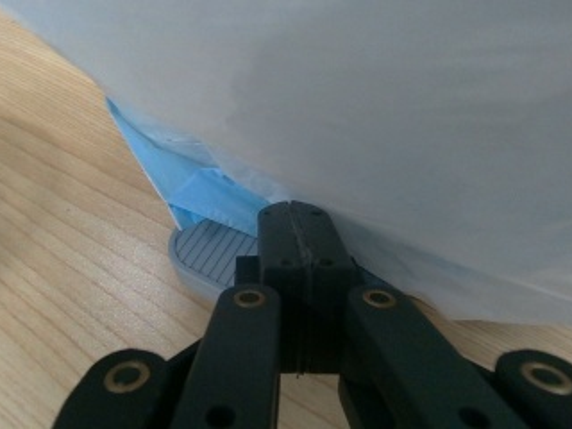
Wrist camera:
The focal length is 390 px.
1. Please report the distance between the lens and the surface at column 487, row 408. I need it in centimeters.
About 5cm
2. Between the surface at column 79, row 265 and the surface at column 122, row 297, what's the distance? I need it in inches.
About 1in
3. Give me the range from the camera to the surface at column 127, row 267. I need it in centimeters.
About 14cm
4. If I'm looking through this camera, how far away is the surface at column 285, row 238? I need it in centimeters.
About 9cm
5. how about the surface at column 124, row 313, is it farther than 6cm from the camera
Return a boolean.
True
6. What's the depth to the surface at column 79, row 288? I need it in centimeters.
About 14cm
